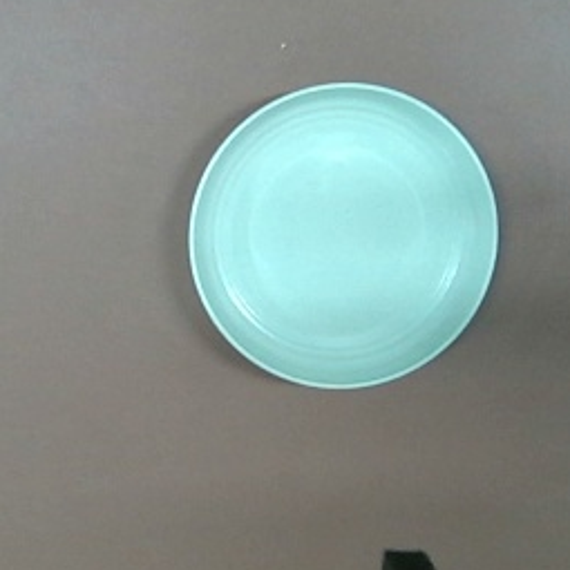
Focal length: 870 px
how wide the small pale green button at (345, 211) is? Answer in mm. Answer in a sentence.
The real-world width of the small pale green button at (345, 211) is close to 184 mm.
How far away does the small pale green button at (345, 211) sit from the point where this was shot? Answer in mm. Answer in a sentence.
The distance between the lens and the small pale green button at (345, 211) is 534 mm.
